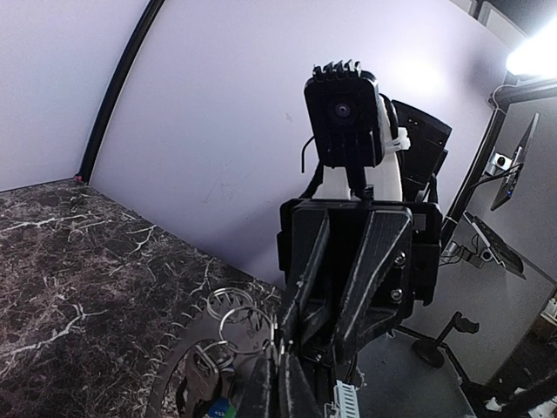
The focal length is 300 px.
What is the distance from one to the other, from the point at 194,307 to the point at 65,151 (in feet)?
1.901

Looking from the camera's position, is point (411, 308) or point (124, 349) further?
point (124, 349)

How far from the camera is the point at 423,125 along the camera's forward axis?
0.198 m

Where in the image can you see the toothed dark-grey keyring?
(173, 352)

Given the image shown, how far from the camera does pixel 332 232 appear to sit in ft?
0.547

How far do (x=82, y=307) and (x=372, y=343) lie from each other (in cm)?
63.7

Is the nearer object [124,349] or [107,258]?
[124,349]

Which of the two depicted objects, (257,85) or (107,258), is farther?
(257,85)

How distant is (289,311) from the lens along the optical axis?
0.368ft

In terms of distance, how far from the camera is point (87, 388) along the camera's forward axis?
10.04 inches

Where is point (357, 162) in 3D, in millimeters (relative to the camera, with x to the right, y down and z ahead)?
(44, -25, 148)

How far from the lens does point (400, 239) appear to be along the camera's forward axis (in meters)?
0.132

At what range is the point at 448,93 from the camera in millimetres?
655

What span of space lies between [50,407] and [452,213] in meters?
0.900

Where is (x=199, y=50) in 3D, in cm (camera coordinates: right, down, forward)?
(-19.4, -43.1, 71.4)

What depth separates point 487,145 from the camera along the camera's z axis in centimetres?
65.7

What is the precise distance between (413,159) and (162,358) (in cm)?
39.0

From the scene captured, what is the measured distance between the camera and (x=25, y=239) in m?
0.405
